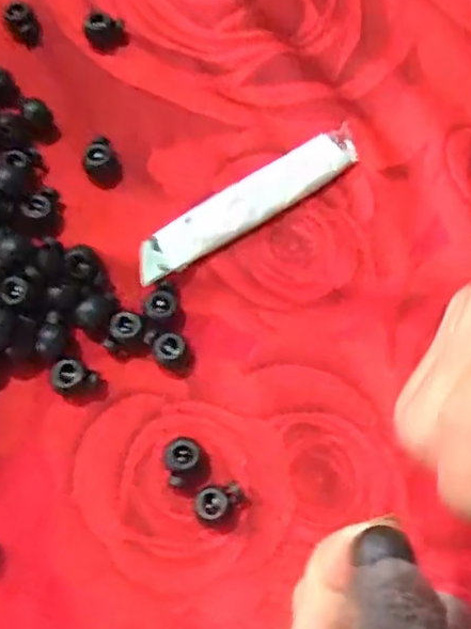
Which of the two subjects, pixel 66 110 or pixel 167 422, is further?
pixel 66 110

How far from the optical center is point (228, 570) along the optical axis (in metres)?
0.237

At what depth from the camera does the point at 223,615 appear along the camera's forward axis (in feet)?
0.756

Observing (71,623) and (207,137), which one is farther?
(207,137)

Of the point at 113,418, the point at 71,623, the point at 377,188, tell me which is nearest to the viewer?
the point at 71,623

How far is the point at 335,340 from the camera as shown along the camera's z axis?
27.1cm

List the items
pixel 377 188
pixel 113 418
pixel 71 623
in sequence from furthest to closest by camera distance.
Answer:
pixel 377 188 > pixel 113 418 > pixel 71 623

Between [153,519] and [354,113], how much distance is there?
0.201m

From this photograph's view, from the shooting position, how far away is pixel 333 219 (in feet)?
0.931

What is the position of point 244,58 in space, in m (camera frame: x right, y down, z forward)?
(0.004, -0.122, 0.313)

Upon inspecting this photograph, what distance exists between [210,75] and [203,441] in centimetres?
17.6

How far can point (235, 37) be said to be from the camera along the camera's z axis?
316 millimetres

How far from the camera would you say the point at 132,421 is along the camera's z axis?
259mm

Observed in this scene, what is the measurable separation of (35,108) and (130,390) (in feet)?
0.440

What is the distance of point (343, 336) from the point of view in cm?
27.2

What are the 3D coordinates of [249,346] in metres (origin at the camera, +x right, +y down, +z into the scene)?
(0.006, 0.013, 0.268)

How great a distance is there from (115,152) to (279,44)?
94 millimetres

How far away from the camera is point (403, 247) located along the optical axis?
0.914 ft

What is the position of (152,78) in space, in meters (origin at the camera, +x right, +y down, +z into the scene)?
(-0.040, -0.113, 0.314)

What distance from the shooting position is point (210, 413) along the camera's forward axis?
0.261 m

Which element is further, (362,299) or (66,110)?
(66,110)

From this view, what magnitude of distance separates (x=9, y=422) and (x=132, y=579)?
79 mm

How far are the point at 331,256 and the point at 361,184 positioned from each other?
3.8 centimetres
